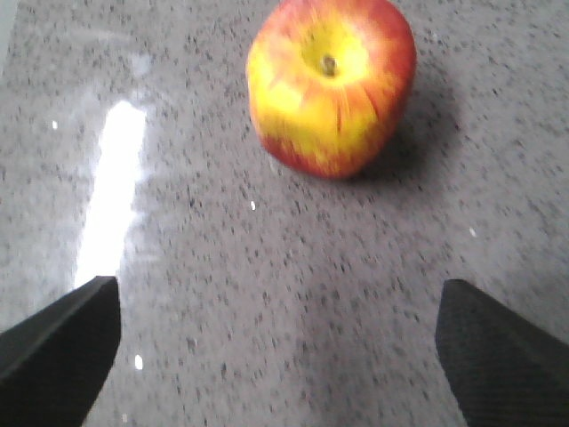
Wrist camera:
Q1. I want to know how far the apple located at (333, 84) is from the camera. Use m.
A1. It's about 0.156 meters away.

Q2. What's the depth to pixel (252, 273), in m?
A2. Looks like 0.210 meters.

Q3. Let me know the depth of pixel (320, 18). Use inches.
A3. Around 6.3 inches.

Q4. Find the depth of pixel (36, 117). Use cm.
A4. Somewhere near 23.9 centimeters.

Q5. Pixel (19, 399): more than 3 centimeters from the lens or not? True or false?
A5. true

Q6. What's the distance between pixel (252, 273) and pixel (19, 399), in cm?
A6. 14.1 centimeters

